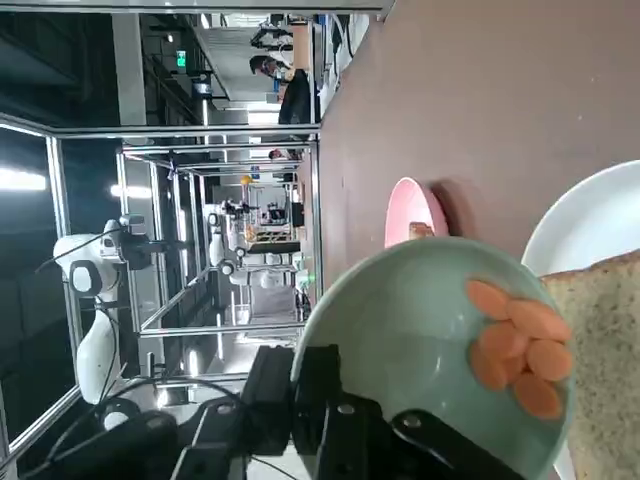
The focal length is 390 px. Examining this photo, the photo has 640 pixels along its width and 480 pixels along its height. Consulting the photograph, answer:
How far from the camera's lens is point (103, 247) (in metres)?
1.023

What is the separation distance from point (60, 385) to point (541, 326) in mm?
4333

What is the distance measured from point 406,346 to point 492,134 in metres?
0.219

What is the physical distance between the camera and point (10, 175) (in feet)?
8.961

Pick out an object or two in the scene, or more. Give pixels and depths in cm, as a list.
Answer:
- tilted pale green round bowl [431, 341]: 17.9 cm

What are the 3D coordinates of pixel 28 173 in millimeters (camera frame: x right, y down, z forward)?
(-2240, -537, 2913)

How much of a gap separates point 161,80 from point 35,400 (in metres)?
3.782

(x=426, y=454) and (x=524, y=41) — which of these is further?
(x=524, y=41)

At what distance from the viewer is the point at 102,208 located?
3912 millimetres

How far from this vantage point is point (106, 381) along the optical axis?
3.583 feet

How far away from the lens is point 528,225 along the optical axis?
0.274m

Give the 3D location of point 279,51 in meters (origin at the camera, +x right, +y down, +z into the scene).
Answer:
(-0.337, -1.487, 2.968)

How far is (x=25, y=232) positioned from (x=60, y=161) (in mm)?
2026

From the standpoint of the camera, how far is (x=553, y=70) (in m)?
0.240

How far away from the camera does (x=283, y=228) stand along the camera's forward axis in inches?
185.58

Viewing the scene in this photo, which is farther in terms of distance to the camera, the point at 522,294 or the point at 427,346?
the point at 427,346

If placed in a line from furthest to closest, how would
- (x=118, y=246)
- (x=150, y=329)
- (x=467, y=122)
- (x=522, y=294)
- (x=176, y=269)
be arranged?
(x=176, y=269), (x=150, y=329), (x=118, y=246), (x=467, y=122), (x=522, y=294)

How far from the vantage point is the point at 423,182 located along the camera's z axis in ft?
1.575
